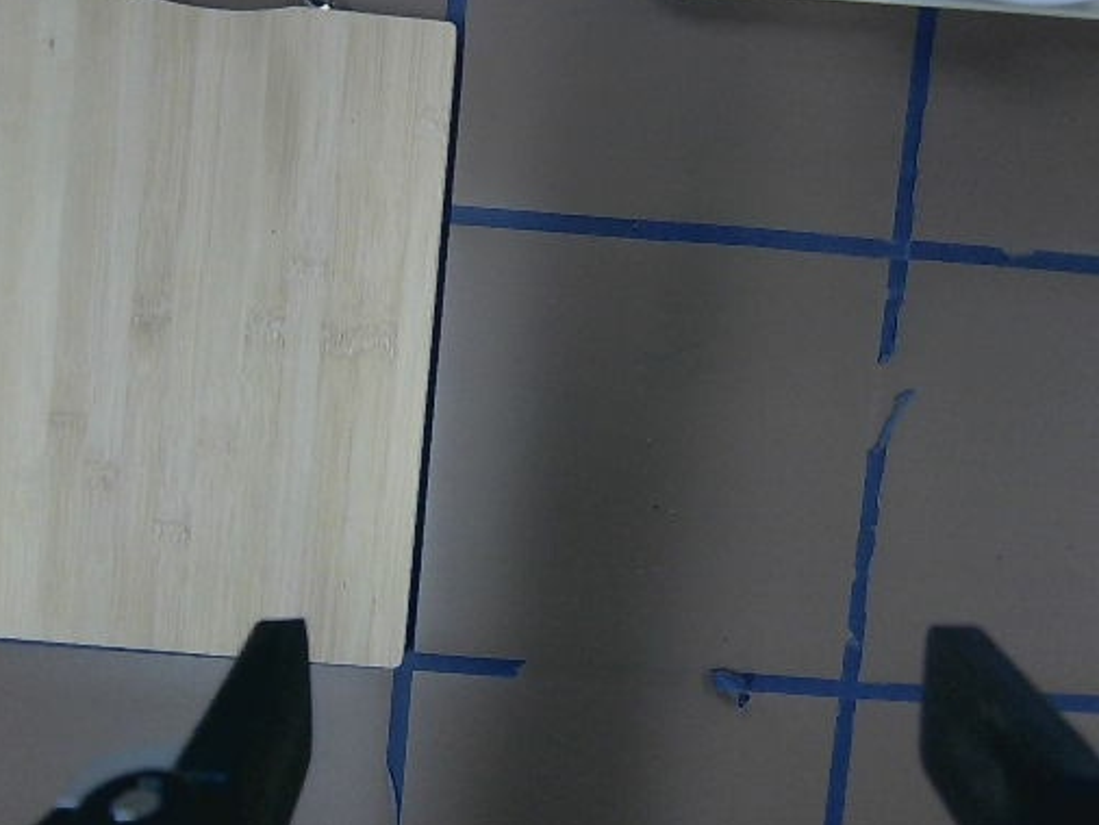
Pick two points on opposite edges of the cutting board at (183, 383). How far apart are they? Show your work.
Physical size ≈ 32.8 cm
Opposite edges: (163, 650), (212, 11)
Apparent size = √((212 - 163)² + (650 - 11)²) = 641 px
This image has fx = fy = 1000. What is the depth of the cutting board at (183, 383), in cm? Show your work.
Depth = focal length × physical size / apparent size = 1000 × 32.8 / 641 = 51.2 cm
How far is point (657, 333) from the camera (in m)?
0.526
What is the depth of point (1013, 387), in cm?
53.0
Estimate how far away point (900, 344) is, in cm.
52.7
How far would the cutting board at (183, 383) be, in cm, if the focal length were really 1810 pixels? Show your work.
Depth = focal length × physical size / apparent size = 1810 × 32.8 / 641 = 92.6 cm
